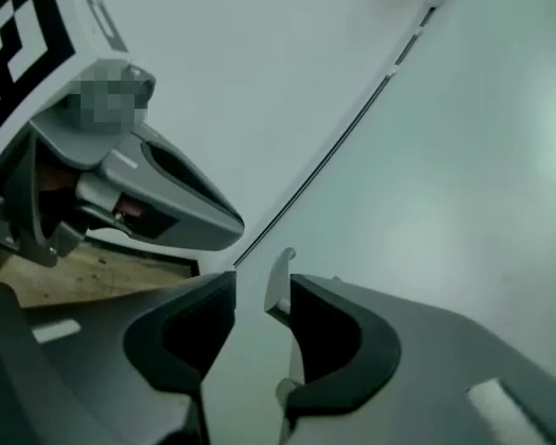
What's the distance from my viewpoint to the spot at <317, 50> (centimetres)? Roughly is fine. Digits only.
57
depth from camera for the spot at <108, 241>
Report lengths in centimetres. Roughly is fine. Digits only.
81
In this image, which is closer: the spot at <251, 75> or the spot at <199, 165>?
spot at <251, 75>
How much more depth does the spot at <269, 209> have than the spot at <245, 142> (centimetres)? Roughly is fine. Digits only.
16
What's the distance from my viewpoint to the spot at <315, 220> (centimetres)? Roughly is fine. Digits only.
74
Give me the direct distance from the spot at <108, 241> to the spot at <251, 75>. Report lengths in centimetres. Roughly is fine. Digits only.
114
